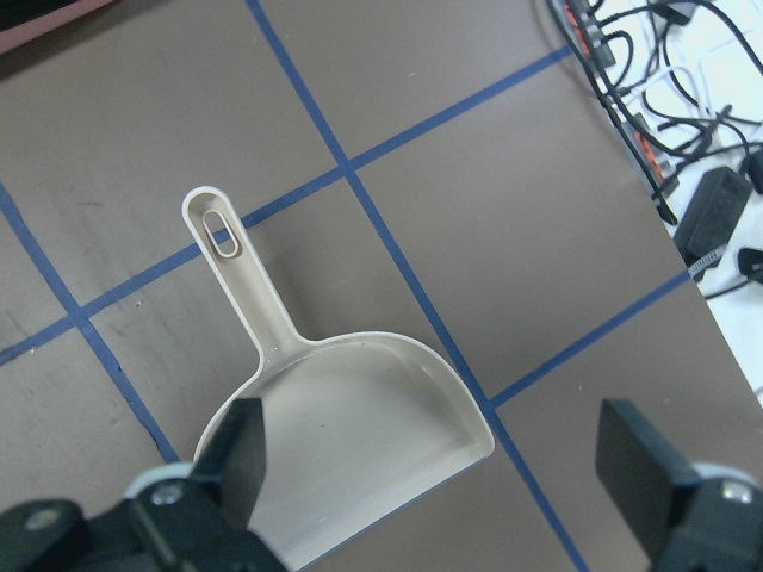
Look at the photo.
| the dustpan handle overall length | 14.3 cm |
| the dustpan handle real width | 3.4 cm |
